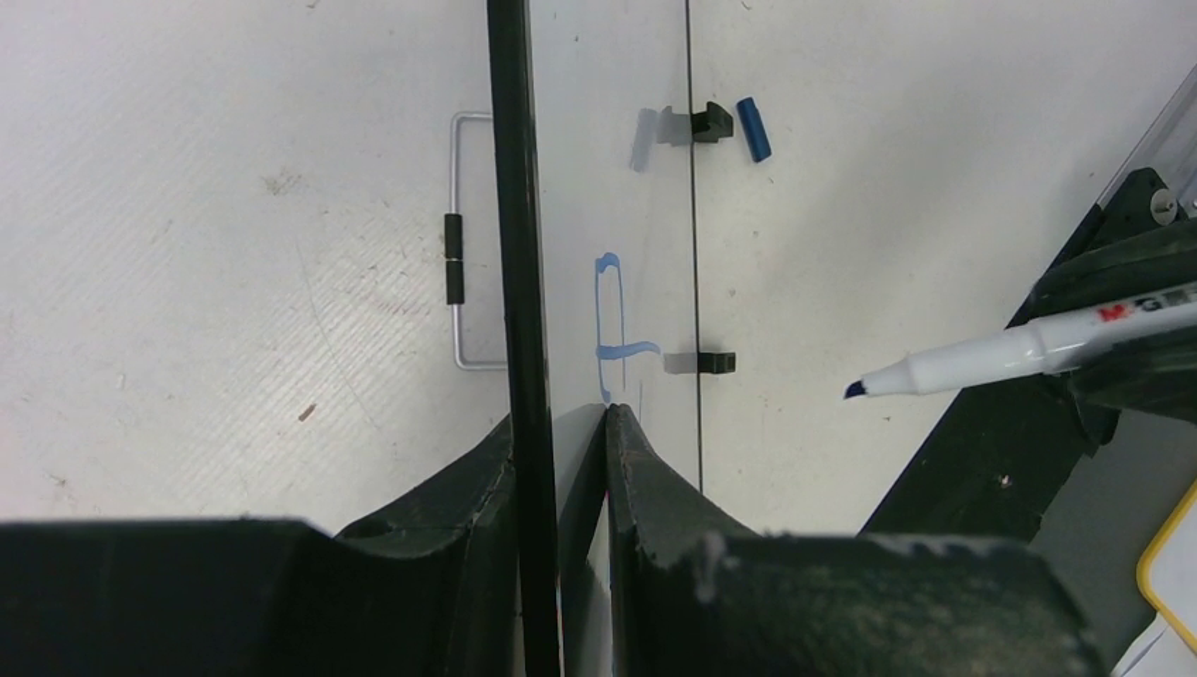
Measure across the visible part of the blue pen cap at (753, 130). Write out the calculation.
Real size ≈ 4.1 cm
Edges: (743, 98), (763, 159)
Size in the image = √((763 − 743)² + (159 − 98)²) = 64 px
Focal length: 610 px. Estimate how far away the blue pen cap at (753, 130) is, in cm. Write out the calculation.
Distance = focal length × real size / size in the image = 610 × 4.1 / 64 = 39.1 cm
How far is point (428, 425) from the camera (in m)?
0.364
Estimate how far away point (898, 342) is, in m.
0.447
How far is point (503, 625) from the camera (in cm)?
8.0
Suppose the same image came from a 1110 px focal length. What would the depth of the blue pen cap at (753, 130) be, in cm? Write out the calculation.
Distance = focal length × real size / size in the image = 1110 × 4.1 / 64 = 71.1 cm
